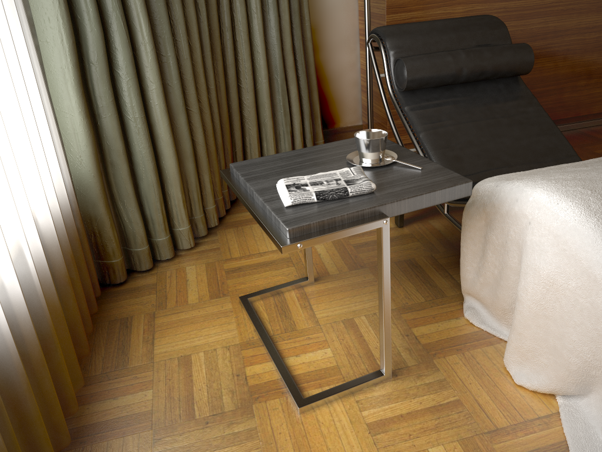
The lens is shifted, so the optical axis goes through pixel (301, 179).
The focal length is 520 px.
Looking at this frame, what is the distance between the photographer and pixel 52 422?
1.21m

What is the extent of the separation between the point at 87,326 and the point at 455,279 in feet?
4.07

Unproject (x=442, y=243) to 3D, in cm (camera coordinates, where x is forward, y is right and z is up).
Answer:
(206, 56, -26)

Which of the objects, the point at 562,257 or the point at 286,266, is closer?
the point at 562,257

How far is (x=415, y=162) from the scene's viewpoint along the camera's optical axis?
4.88 ft

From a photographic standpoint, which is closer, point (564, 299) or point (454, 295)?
point (564, 299)

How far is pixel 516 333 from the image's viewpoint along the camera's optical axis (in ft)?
4.49

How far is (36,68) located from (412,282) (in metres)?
1.40

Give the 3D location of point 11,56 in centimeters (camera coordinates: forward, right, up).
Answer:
(132, -74, 31)

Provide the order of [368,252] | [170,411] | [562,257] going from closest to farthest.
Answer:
[562,257] → [170,411] → [368,252]

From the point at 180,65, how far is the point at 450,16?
1.50m

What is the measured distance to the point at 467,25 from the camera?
220 centimetres

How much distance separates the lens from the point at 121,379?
1.50 metres

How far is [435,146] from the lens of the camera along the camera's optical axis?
6.28 ft

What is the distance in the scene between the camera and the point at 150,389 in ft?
4.78

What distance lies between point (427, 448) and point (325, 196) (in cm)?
63

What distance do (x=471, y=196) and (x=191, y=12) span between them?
50.7 inches

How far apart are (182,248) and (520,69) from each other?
1.55 metres

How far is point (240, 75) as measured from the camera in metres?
2.50

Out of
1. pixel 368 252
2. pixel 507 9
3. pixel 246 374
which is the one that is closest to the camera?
pixel 246 374

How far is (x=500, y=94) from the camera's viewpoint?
211cm

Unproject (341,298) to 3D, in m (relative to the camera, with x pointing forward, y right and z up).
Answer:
(1.78, 0.14, -0.41)

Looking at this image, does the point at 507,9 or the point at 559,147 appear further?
the point at 507,9
